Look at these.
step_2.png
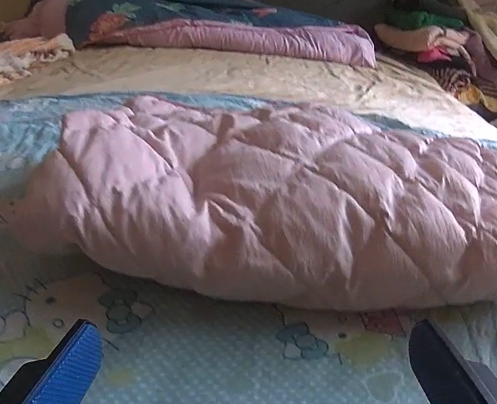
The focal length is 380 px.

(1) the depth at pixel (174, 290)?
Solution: approximately 11.4 in
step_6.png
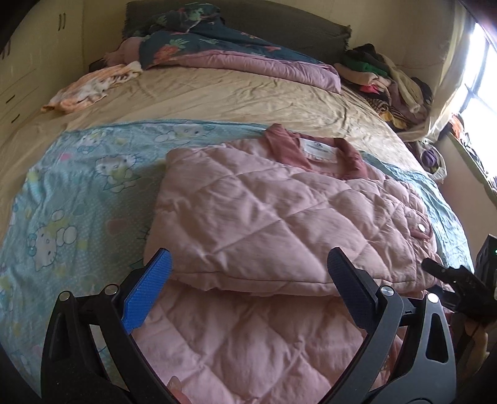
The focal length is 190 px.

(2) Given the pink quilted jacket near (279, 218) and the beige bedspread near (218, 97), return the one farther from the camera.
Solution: the beige bedspread
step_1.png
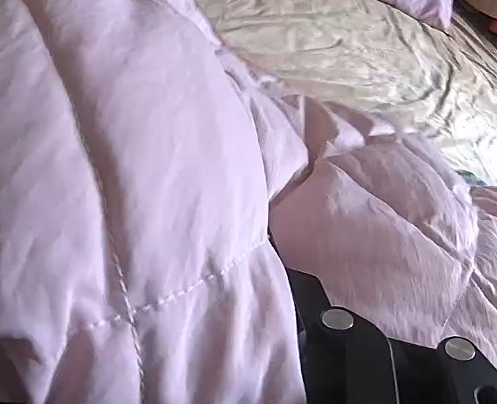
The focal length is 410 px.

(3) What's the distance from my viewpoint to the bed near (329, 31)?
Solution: approximately 25.9 in
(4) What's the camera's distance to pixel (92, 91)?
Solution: approximately 2.6 in
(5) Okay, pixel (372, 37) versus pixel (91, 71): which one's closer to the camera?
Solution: pixel (91, 71)
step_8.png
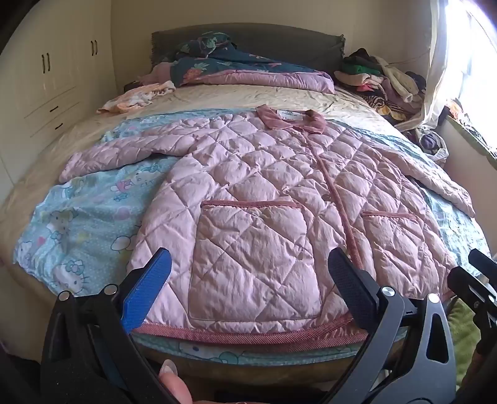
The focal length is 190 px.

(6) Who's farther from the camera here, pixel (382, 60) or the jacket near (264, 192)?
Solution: pixel (382, 60)
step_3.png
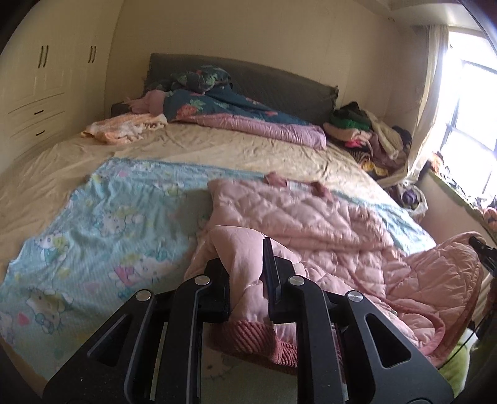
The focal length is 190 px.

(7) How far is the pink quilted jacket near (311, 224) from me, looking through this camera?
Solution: approximately 14.8 in
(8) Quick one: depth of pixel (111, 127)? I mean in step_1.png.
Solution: approximately 2.6 in
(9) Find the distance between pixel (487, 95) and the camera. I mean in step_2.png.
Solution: approximately 64.5 in
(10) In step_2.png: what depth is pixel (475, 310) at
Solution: approximately 12.0 in
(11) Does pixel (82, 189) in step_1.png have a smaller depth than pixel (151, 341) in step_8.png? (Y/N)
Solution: Y
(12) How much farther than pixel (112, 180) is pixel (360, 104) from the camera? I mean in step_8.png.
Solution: approximately 26.1 in
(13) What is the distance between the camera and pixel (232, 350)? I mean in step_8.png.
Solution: approximately 6.6 in
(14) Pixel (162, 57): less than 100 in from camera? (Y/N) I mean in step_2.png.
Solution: Y
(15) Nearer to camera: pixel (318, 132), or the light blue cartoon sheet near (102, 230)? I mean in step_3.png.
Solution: the light blue cartoon sheet near (102, 230)
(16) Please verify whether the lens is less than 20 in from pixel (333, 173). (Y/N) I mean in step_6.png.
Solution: Y
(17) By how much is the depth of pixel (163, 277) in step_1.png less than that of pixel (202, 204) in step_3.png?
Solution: 16.0 in
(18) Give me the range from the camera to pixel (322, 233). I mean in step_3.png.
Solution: approximately 14.6 in
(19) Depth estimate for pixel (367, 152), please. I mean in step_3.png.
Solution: approximately 62.3 in
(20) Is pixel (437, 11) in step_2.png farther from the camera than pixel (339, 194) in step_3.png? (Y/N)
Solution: Y
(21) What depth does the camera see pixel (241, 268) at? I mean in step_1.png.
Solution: approximately 3.0 in
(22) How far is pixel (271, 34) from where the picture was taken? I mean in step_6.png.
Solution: approximately 47.3 in
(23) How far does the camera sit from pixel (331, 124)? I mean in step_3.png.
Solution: approximately 74.0 in
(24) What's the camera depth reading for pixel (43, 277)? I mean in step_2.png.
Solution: approximately 10.8 in
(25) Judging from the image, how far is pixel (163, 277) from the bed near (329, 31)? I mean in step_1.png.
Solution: approximately 26.8 in
